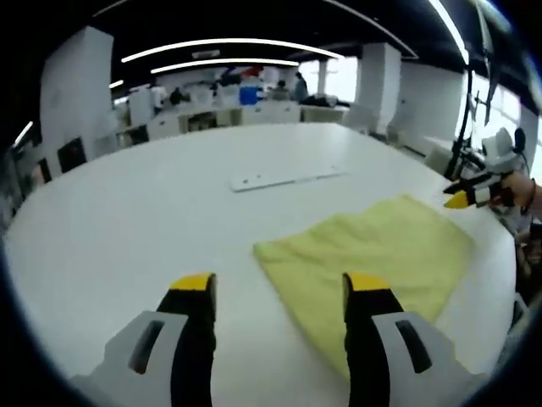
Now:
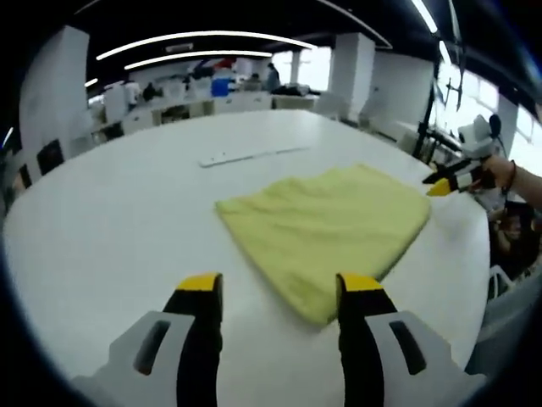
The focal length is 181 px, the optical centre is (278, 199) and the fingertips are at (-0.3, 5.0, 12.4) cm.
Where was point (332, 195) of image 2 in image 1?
[380, 237]
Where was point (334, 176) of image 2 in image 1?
[380, 211]
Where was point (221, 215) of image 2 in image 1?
[261, 263]
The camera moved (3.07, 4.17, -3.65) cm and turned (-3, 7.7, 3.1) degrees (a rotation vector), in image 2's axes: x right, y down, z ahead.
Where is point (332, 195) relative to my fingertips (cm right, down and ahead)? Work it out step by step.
In image 1: (380, 237)
Lens distortion: too large to triangulate
Depth ≈ 29.1 cm
Right of the camera ≈ 9.0 cm
Down from the camera ≈ -0.6 cm
Offset = (right, down, depth) - fingertips = (9.0, -0.6, 29.1) - (-0.3, 5.0, 12.4) = (9.3, -5.6, 16.7) cm
Between the fingers? no
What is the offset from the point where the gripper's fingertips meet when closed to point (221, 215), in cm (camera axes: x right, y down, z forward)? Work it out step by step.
In image 1: (261, 263)
Lens distortion: small
Without the rotation = (261, 263) rotated by (3, -7.7, -3.1) degrees = (240, 255)
Parallax in y = 255 - 215 = 40 px
Pixels from centre = 255 - 199 = 56 px
Depth = (focal length · move down - pixels from centre · move ahead) / parallax = (181 · 4.17 - 56 · (-3.65)) / 40 = (754.77 - (-204.4)) / 40 = 959.17 / 40 = 24.0 cm
Right of the camera ≈ -7.8 cm
Down from the camera ≈ 2.3 cm
Offset = (right, down, depth) - fingertips = (-7.8, 2.3, 24.0) - (-0.3, 5.0, 12.4) = (-7.5, -2.7, 11.6) cm
Between the fingers? no
